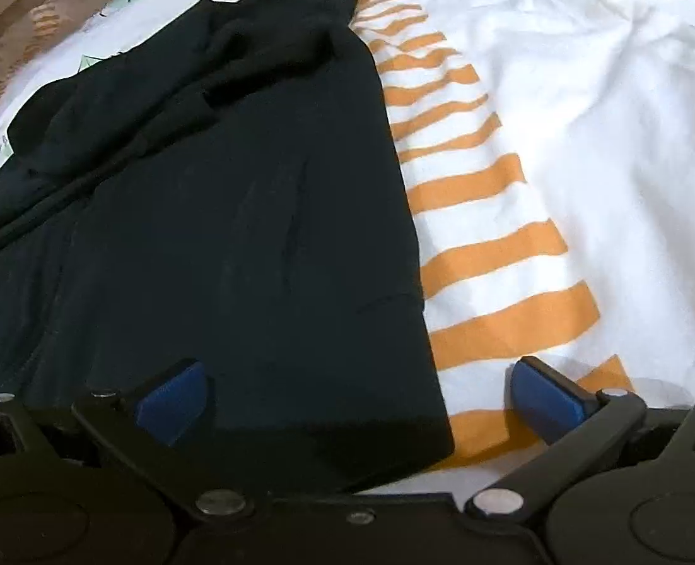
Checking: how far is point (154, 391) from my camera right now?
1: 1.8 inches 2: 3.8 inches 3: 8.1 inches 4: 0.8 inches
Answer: 2
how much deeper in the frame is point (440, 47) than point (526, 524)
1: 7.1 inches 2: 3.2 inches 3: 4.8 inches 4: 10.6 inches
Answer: 1
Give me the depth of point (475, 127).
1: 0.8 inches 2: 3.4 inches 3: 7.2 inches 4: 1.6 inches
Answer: 3
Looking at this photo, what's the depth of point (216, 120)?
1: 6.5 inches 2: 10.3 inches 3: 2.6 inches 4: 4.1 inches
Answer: 2
